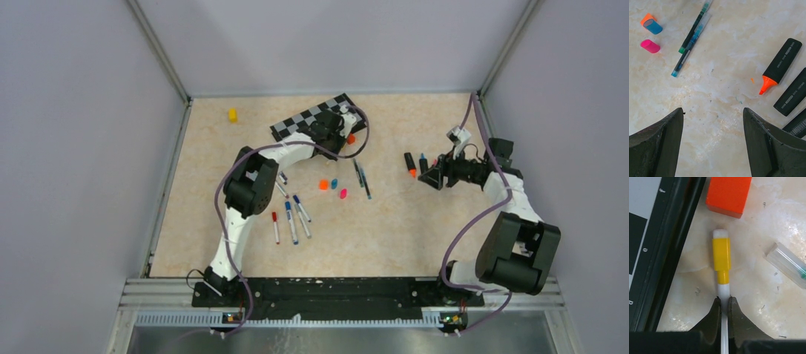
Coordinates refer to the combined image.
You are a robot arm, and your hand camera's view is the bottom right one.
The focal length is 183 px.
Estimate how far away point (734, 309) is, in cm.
11.3
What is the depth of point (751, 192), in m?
0.137
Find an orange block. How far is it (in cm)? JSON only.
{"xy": [729, 193], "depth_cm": 11.3}
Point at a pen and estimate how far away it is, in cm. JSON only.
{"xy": [724, 290], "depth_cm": 14.1}
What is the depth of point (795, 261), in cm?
14.0
